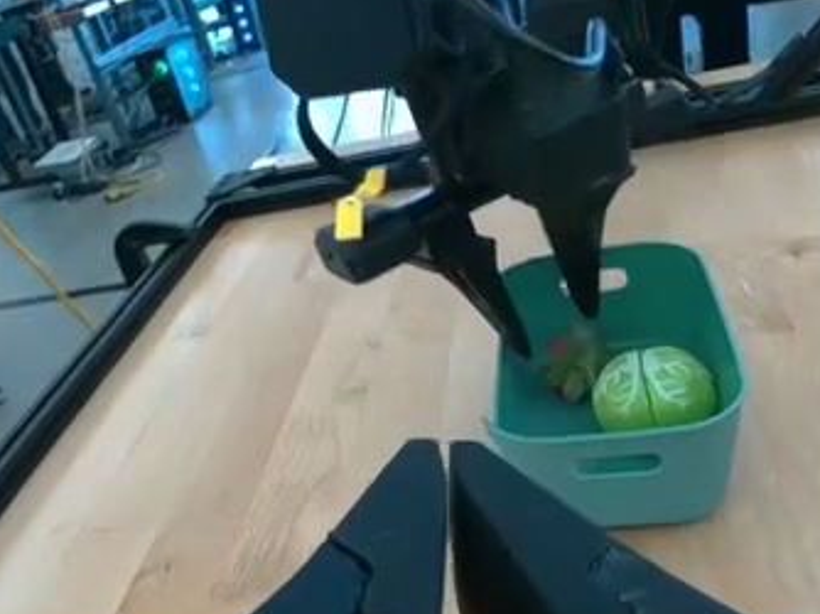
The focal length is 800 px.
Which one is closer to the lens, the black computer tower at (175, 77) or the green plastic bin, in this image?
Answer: The green plastic bin is nearer the lens.
